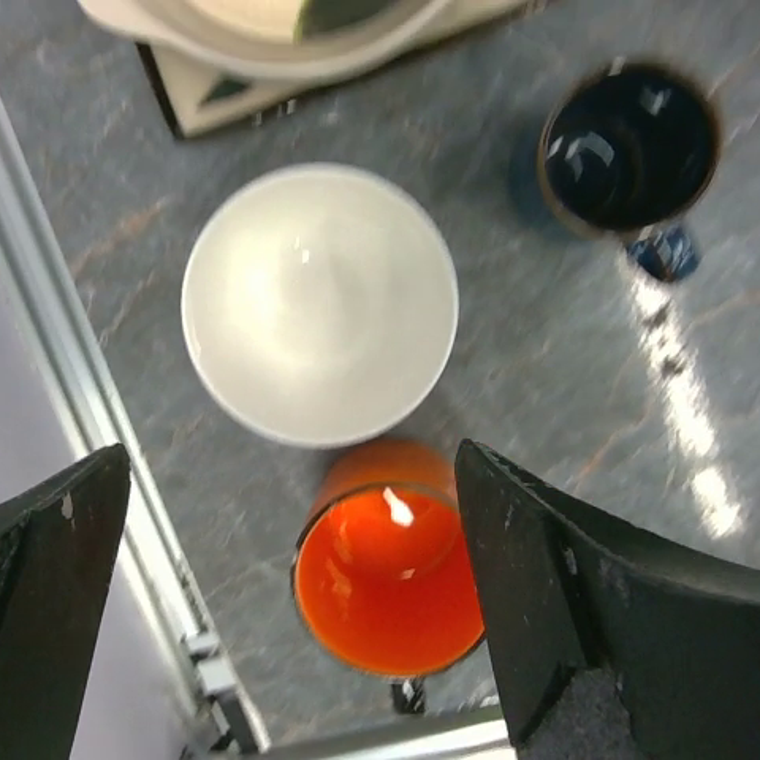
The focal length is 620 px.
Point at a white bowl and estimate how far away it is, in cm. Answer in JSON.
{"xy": [319, 296], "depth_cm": 31.1}
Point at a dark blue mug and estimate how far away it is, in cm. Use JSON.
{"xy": [629, 146], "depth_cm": 27.2}
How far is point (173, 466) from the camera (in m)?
0.357
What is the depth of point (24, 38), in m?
0.327
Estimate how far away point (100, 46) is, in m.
0.322
